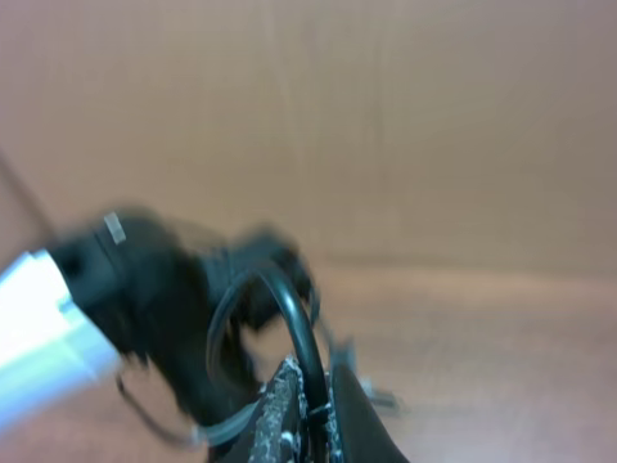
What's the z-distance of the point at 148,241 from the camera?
9.9 in

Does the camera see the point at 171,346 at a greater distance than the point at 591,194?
nope

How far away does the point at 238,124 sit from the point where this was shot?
26.6 in

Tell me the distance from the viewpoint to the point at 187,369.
11.0 in

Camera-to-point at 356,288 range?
29.2 in

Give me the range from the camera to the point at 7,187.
38.6 in

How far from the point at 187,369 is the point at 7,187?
37.4 in

